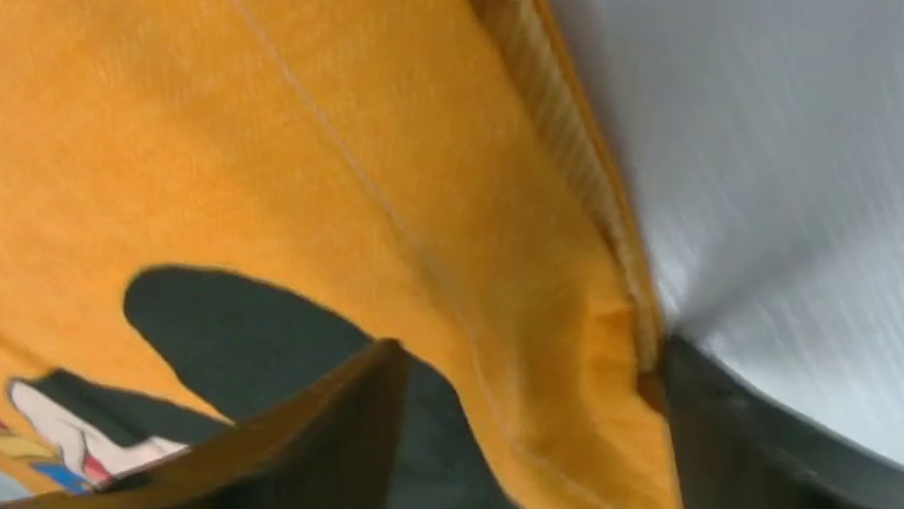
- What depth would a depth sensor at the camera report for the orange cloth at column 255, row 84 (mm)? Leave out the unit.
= 125
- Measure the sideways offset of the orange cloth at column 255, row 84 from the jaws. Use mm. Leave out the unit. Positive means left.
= +50
